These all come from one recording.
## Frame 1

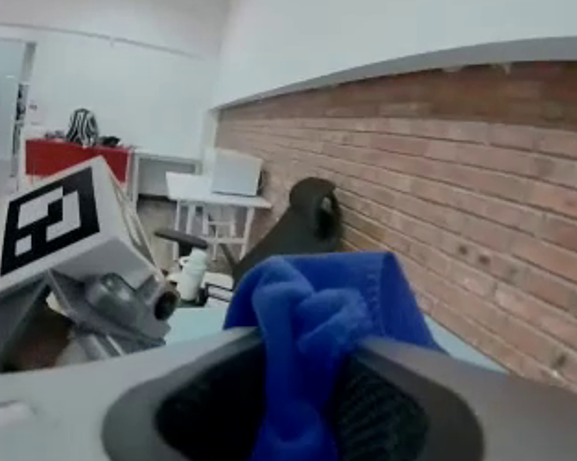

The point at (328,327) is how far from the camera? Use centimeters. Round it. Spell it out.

ten centimetres

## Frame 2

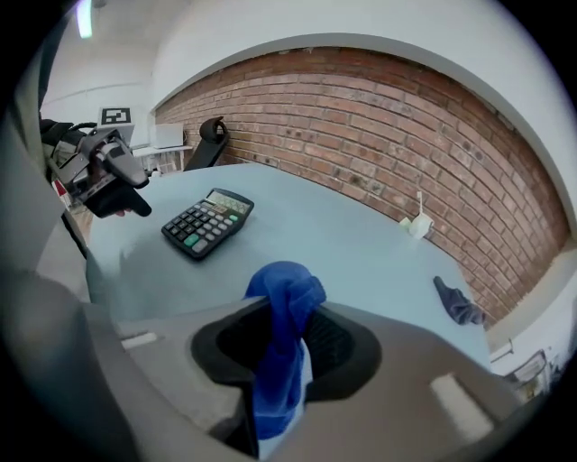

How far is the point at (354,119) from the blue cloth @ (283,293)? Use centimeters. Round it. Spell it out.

sixty-nine centimetres

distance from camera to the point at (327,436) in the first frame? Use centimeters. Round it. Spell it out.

ten centimetres

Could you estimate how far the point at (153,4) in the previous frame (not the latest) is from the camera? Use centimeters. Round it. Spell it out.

two hundred seventy-eight centimetres

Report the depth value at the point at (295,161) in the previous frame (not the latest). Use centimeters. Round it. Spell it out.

one hundred forty-eight centimetres

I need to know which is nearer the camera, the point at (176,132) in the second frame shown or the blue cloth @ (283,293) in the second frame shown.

the blue cloth @ (283,293) in the second frame shown

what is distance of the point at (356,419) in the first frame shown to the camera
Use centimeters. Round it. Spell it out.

eight centimetres

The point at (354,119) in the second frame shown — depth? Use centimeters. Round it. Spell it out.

forty-five centimetres

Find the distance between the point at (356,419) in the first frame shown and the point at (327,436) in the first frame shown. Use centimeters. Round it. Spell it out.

two centimetres

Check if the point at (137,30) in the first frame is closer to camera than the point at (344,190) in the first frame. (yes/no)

no

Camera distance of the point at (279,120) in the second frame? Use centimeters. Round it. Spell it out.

sixty-two centimetres

